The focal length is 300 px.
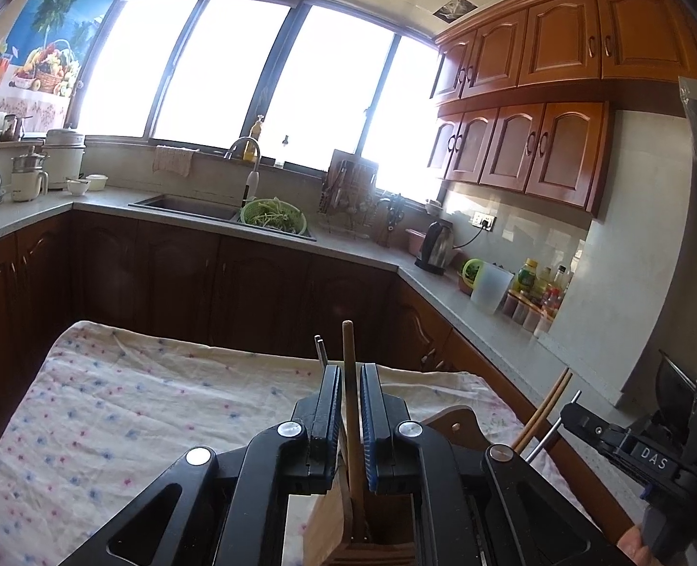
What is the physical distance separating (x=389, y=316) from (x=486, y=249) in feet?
2.327

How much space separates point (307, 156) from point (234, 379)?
1.539 meters

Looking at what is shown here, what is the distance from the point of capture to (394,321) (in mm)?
1157

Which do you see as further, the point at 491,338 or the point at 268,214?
the point at 268,214

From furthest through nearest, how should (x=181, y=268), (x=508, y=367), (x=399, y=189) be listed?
(x=399, y=189), (x=181, y=268), (x=508, y=367)

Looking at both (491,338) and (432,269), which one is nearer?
(491,338)

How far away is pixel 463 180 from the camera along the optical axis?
1.318 metres

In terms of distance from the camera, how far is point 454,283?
123.8 cm

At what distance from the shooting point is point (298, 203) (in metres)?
1.545

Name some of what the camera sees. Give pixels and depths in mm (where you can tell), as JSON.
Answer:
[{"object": "wooden chopstick", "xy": [351, 414]}, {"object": "cloth-covered table", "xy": [119, 414], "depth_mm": 243}, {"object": "wooden holder", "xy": [361, 545], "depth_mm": 123}]

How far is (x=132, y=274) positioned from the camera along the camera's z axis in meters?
0.962

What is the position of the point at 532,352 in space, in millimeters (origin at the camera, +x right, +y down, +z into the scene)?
(526, 192, 717)

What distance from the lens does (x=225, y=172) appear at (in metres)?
1.398

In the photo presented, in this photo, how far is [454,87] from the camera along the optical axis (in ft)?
4.159

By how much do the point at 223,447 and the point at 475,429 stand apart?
0.259 m

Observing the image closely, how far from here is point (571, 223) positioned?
0.970 meters

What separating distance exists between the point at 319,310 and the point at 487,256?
0.924 meters

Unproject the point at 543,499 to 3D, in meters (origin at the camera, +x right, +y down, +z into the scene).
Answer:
(0.047, 0.051, 0.045)
